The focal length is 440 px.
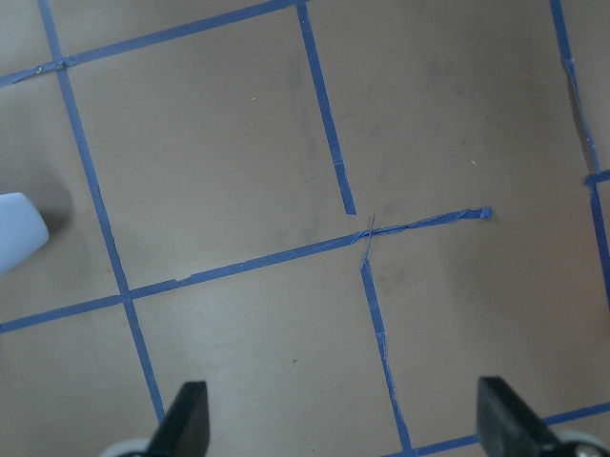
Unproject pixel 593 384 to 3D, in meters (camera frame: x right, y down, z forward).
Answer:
(0.301, 0.164, 0.463)

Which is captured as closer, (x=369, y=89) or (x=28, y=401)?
(x=369, y=89)

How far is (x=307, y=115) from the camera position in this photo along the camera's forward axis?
43.5 cm

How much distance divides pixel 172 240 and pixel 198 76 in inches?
6.48

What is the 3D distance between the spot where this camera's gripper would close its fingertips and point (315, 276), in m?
0.29

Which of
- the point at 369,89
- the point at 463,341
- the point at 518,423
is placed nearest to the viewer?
the point at 518,423

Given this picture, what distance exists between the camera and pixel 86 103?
1.430ft

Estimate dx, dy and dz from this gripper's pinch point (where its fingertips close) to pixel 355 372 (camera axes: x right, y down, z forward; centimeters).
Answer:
(4.0, 9.4, 30.5)

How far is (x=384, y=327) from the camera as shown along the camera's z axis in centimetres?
45.9

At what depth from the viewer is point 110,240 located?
45.2cm

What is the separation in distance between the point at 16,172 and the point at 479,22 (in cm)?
47.9

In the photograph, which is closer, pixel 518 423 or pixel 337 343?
pixel 518 423

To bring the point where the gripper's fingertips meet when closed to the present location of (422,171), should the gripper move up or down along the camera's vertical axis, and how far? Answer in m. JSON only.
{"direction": "up", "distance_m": 0.114}

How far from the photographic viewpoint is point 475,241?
1.469 ft

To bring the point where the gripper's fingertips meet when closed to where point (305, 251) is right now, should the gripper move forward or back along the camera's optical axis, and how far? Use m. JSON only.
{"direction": "forward", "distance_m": 0.291}

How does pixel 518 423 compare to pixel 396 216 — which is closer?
pixel 518 423

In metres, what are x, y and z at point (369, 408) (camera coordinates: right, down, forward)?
(0.066, 0.191, 0.470)

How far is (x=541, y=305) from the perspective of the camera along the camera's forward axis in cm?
45.4

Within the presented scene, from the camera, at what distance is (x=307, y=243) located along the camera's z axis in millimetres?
450

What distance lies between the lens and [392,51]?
427mm

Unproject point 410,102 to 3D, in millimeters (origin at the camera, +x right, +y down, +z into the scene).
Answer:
(101, -123, 433)

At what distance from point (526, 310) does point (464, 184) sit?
147mm

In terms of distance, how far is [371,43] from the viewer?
427 millimetres

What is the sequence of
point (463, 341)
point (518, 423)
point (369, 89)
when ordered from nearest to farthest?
point (518, 423), point (369, 89), point (463, 341)

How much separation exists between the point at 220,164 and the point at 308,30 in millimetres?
154

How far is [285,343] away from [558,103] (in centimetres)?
36.2

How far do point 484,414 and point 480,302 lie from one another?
0.34 meters
